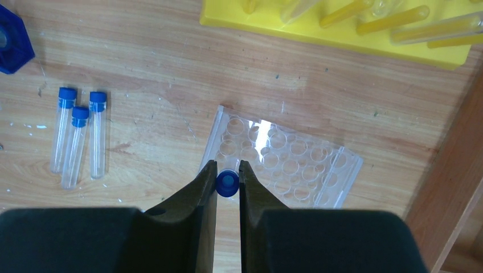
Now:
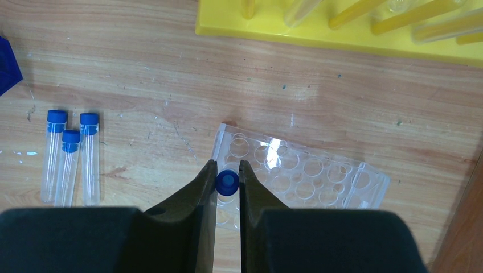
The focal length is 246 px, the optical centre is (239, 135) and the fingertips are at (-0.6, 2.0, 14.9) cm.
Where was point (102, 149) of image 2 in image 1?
[108, 126]
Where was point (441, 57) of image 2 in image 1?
[415, 58]
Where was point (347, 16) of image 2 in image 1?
[336, 17]
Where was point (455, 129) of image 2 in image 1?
[422, 122]
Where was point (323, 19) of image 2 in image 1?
[315, 18]
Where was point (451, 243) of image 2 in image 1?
[412, 219]
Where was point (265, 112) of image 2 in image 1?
[259, 99]
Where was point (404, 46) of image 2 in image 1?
[383, 47]
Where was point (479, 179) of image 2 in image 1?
[438, 166]
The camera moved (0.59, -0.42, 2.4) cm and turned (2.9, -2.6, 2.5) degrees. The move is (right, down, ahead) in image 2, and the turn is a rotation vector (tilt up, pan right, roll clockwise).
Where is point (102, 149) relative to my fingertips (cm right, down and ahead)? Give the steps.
In image 1: (108, 126)
Lens distortion: small
Corrected for the turn = (108, 126) rotated by (-2.9, 2.6, -2.5) degrees = (122, 144)
Parallax in x = 122 - 102 = 20 px
Pixels from centre = 122 - 239 = -117 px
Depth = (focal length * move right - pixels from centre * move ahead) / parallax = (246 * 0.59 - (-117) * 2.4) / 20 = (145.14 - (-280.8)) / 20 = 425.94 / 20 = 21.3 cm
Right of the camera ~ -12.0 cm
Down from the camera ~ 1.3 cm
Offset = (right, down, depth) - fingertips = (-12.0, 1.3, 21.3) - (-0.6, 2.0, 14.9) = (-11.4, -0.7, 6.4) cm
Between the fingers? no
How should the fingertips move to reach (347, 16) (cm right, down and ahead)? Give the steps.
In image 1: (336, 17)
Lens distortion: small
Corrected for the turn = (336, 17) rotated by (-2.9, 2.6, -2.5) degrees = (342, 26)
Parallax in y = 26 - 16 = 10 px
Pixels from centre = 26 - 135 = -109 px
Depth = (focal length * move down - pixels from centre * move ahead) / parallax = (246 * (-0.42) - (-109) * 2.4) / 10 = (-103.32 - (-261.6)) / 10 = 158.28 / 10 = 15.8 cm
Right of the camera ~ 7.1 cm
Down from the camera ~ -7.8 cm
Offset = (right, down, depth) - fingertips = (7.1, -7.8, 15.8) - (-0.6, 2.0, 14.9) = (7.7, -9.8, 0.9) cm
Between the fingers? no
